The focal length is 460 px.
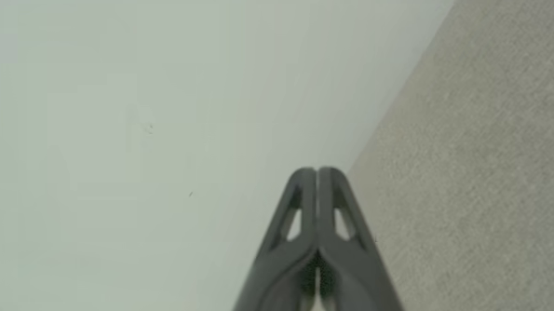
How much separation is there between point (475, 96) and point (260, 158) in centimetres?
46.4

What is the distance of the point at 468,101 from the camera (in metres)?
0.28

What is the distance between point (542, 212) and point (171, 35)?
52.6 cm

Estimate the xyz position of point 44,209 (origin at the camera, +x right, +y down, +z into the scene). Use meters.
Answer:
(-0.405, 0.093, 0.819)

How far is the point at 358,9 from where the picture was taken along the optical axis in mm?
568

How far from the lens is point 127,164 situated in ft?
2.44

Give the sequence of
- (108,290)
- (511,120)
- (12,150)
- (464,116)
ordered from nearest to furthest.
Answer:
(511,120)
(464,116)
(12,150)
(108,290)

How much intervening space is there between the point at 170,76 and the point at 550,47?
517mm

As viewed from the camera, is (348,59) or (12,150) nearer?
(348,59)

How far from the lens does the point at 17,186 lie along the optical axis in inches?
31.23

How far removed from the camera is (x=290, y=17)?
58.3cm

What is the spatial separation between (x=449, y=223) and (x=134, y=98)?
0.53m

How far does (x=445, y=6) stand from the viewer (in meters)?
0.55

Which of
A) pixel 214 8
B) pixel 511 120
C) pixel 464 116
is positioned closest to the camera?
pixel 511 120

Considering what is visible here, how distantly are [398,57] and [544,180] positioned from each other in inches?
16.75

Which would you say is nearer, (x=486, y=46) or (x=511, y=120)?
(x=511, y=120)

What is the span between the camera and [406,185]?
332 millimetres

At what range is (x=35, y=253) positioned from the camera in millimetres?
887

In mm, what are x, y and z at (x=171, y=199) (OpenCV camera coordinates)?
(-177, 74, 782)

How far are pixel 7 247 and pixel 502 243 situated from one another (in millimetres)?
917

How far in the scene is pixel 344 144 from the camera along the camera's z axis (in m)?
0.68

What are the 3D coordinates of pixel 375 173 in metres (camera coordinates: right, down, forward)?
(0.088, 0.016, 0.402)

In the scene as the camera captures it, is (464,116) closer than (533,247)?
No
